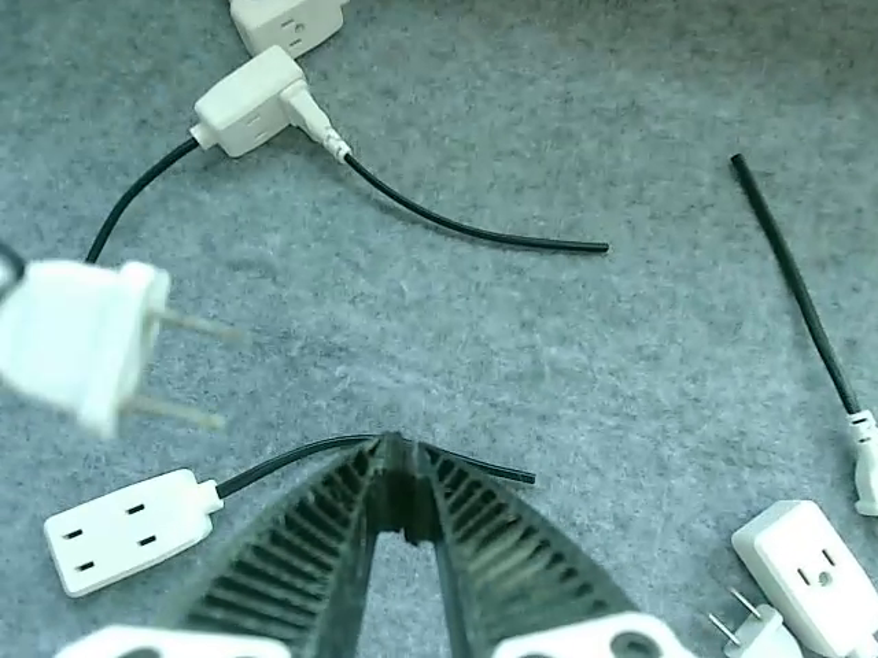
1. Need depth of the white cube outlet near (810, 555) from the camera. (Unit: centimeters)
22.1 centimeters
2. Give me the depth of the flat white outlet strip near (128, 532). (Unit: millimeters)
221 millimeters
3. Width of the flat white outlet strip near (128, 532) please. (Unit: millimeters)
30 millimeters
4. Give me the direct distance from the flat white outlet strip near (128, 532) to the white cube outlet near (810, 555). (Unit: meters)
0.243 meters
